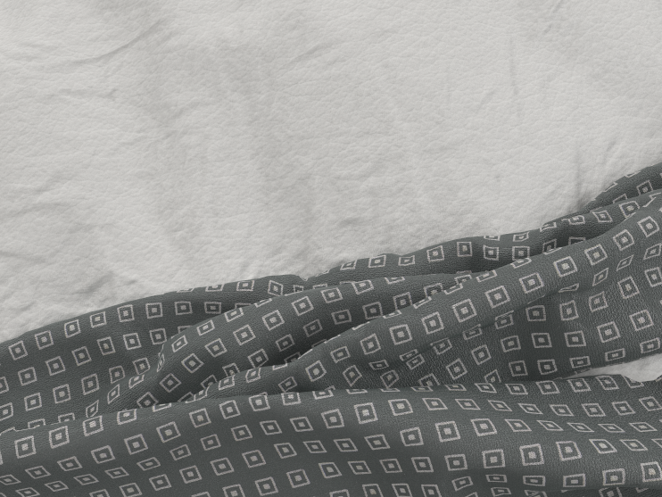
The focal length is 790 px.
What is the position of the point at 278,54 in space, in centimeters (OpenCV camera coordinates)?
(-4, -16, 65)

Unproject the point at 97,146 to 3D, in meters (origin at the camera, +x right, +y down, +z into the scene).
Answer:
(-0.19, -0.08, 0.64)

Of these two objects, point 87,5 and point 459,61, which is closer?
point 459,61

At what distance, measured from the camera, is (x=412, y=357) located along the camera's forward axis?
0.55 meters

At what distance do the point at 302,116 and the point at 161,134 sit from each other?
0.39 feet

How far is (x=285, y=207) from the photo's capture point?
24.7 inches

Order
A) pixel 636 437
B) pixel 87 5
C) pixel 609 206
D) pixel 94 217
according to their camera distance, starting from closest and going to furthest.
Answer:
pixel 636 437 → pixel 609 206 → pixel 94 217 → pixel 87 5

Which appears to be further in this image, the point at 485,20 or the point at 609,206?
the point at 485,20

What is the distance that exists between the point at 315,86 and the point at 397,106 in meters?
0.07

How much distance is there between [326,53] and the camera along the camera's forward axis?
2.08 feet

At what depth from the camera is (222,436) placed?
1.71ft

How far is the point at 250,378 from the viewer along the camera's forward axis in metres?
0.53

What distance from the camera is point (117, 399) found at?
563mm

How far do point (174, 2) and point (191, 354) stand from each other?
307 millimetres

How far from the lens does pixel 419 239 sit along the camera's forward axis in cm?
60

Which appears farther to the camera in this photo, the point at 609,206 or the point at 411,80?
the point at 411,80

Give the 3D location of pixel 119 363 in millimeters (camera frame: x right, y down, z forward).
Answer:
(-158, 86, 583)

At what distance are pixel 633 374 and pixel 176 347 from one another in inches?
12.7

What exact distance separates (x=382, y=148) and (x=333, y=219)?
7 centimetres

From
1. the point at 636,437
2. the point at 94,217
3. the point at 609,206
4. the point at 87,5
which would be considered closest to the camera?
the point at 636,437

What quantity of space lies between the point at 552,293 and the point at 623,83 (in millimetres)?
220

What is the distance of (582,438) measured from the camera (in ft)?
1.64

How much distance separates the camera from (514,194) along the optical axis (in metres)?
0.60
